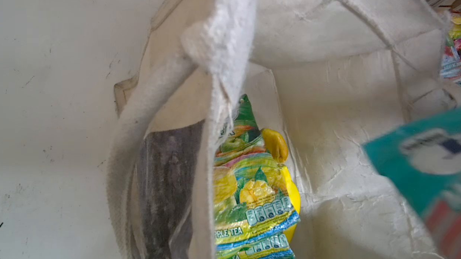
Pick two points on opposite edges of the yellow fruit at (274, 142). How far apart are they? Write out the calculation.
Physical span ≈ 3.6 cm
Edges: (264, 128), (286, 158)
Span in pixels = √((286 − 264)² + (158 − 128)²) = 37 px
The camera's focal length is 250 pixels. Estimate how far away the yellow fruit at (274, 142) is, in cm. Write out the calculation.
Distance from the camera = focal length × physical span / span in pixels = 250 × 3.6 / 37 = 24.3 cm
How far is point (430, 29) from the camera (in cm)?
16.8
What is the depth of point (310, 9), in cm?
15.8
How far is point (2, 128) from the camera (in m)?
0.273
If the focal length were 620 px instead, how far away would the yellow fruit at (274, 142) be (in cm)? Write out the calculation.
Distance from the camera = focal length × physical span / span in pixels = 620 × 3.6 / 37 = 60.3 cm
